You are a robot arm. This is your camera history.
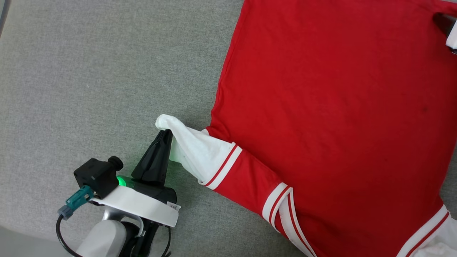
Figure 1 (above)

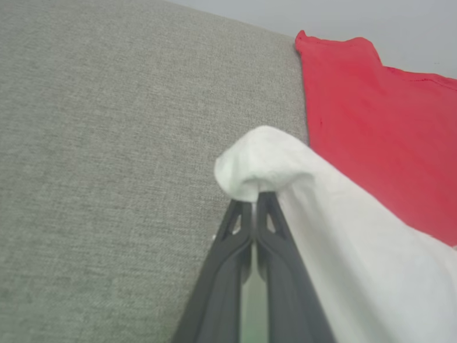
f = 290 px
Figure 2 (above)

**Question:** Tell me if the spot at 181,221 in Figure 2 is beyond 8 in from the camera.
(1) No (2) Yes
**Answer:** 1

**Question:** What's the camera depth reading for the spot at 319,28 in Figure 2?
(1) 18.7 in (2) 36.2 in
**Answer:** 1

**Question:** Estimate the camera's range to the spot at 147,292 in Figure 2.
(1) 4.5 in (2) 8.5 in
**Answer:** 1

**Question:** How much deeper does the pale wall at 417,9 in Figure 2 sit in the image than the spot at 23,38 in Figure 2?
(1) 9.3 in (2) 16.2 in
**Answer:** 1

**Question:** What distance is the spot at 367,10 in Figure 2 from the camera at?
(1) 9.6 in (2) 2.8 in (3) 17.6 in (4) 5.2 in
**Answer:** 3

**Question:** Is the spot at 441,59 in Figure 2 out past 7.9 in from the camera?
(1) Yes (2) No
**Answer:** 1

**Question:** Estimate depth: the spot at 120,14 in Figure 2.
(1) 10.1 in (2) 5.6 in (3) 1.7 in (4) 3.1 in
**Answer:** 1

